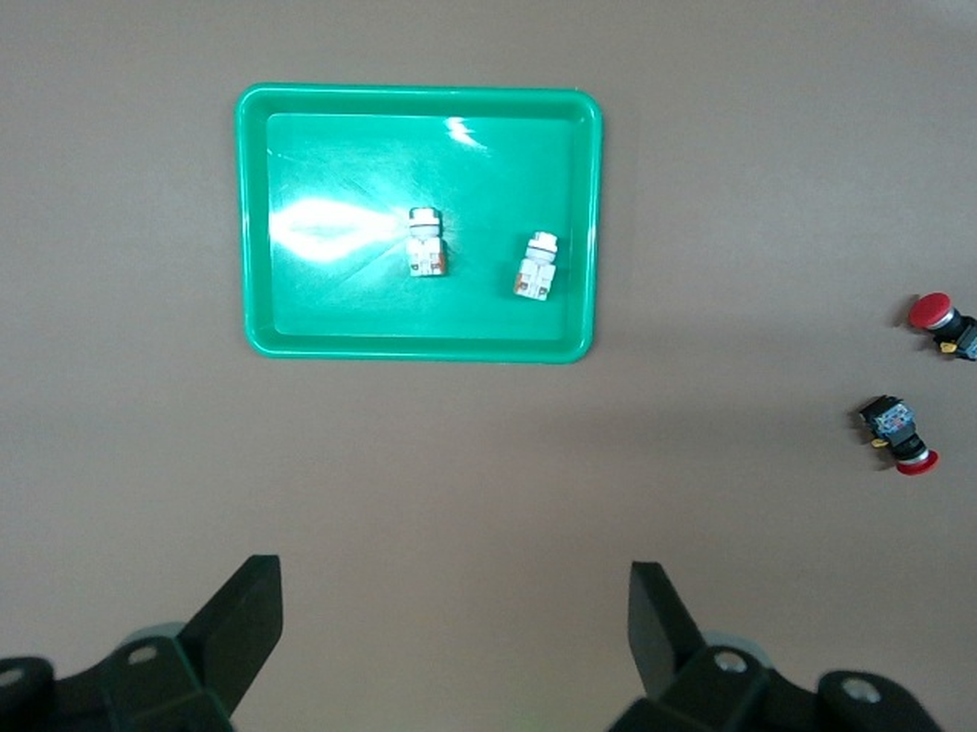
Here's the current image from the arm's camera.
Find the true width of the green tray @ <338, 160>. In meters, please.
Something like 0.337m.
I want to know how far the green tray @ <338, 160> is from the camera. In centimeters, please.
The depth is 56.7cm.
